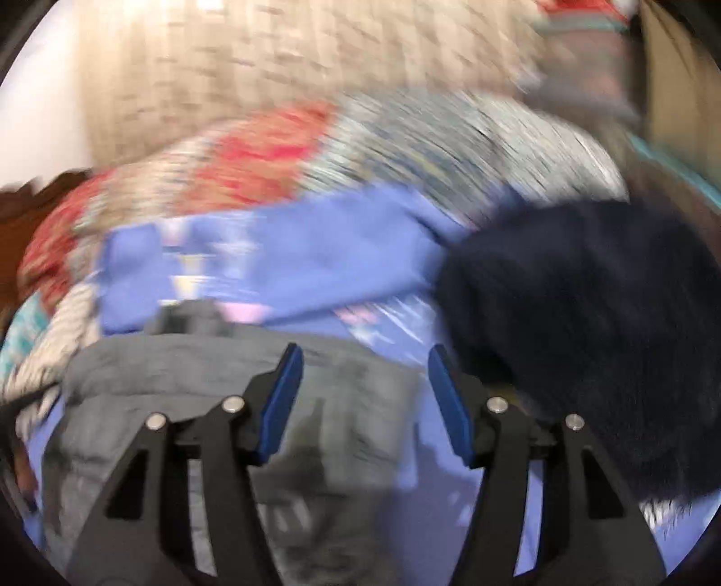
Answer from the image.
the surface at (277,243) z-depth: 0.361 m
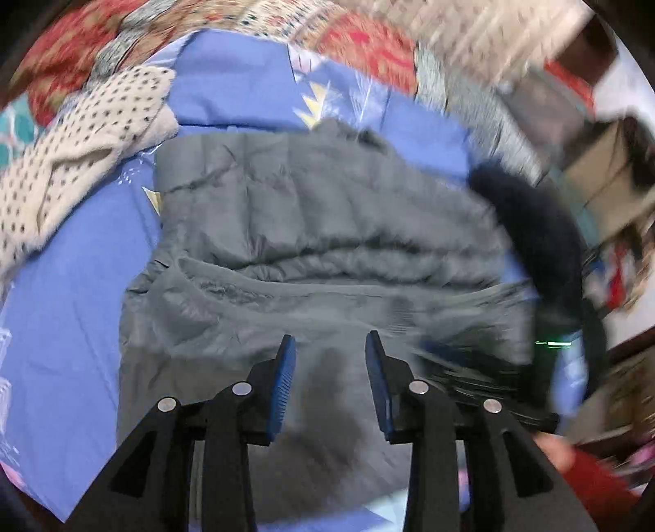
the surface at (494,168) z-depth: 0.424 m
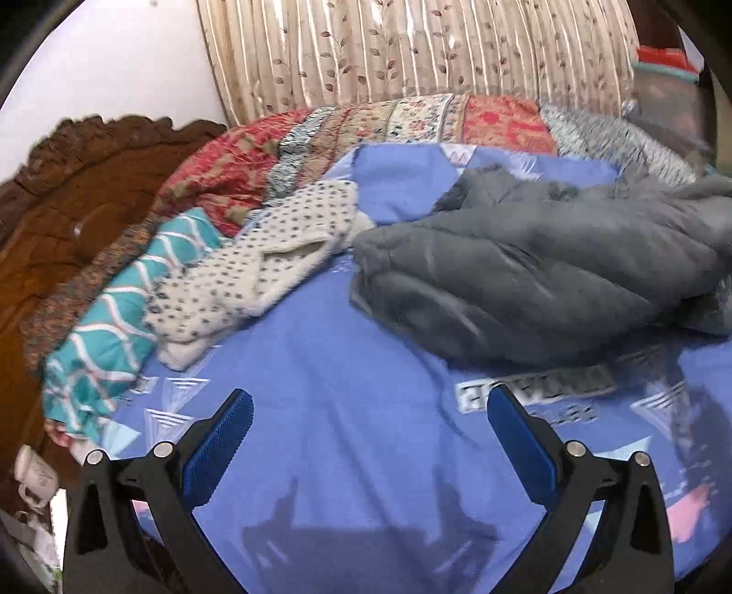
the surface at (549,434) z-depth: 0.068 m
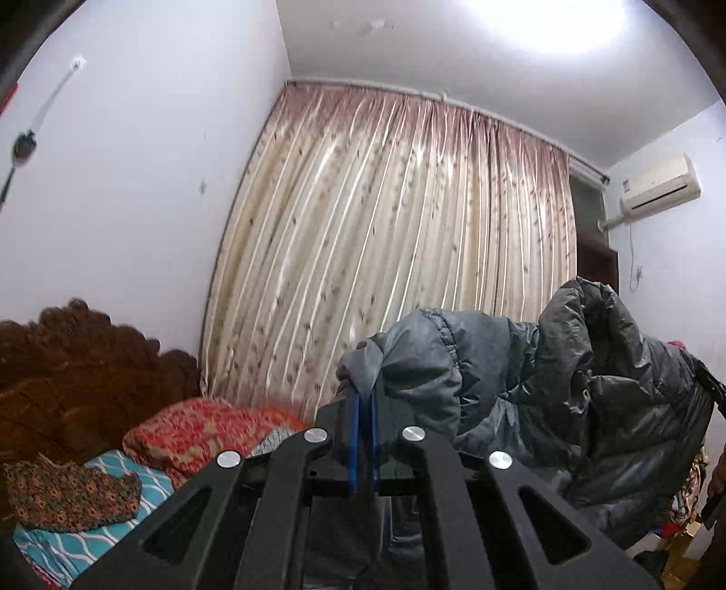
the surface at (517,200) z-depth: 1.503 m
